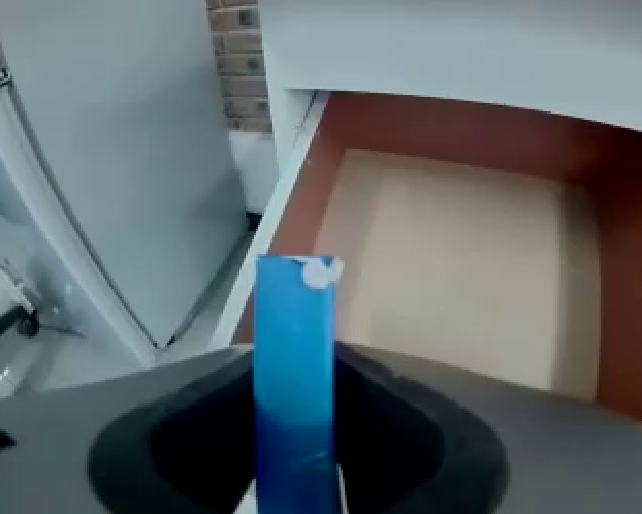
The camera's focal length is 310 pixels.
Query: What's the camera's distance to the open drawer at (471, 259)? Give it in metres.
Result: 0.264
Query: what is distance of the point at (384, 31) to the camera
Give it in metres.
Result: 0.137
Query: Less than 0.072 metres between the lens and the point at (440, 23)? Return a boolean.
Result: false
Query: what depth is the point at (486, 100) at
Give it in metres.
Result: 0.147
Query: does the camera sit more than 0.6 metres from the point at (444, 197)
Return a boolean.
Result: false
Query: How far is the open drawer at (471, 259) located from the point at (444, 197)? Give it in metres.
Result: 0.066
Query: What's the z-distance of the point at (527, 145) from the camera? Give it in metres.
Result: 0.249
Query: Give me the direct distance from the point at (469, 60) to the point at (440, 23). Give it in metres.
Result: 0.025
